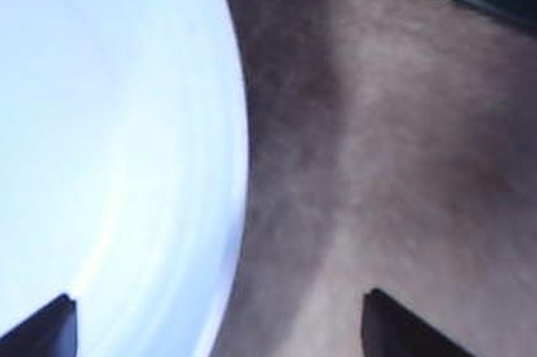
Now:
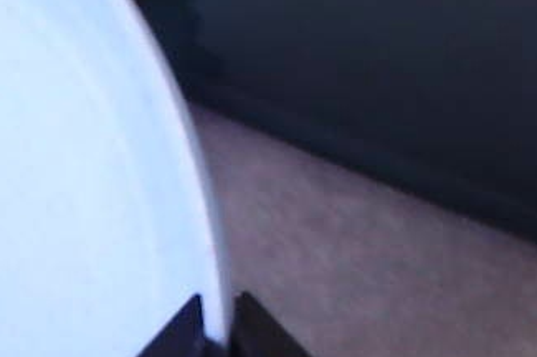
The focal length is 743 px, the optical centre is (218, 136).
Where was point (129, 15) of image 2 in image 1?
moved
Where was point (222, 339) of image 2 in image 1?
on the gripper
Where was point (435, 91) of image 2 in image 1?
out of view
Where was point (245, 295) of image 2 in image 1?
on the gripper
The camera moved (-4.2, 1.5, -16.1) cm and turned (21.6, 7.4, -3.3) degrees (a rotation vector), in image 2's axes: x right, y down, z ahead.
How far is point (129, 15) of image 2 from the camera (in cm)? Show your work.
In image 1: it moved, so can't triangulate
Estimated depth: about 11.7 cm
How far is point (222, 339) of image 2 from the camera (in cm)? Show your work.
In image 1: it moves with the camera, so can't triangulate
Estimated depth: about 10.3 cm
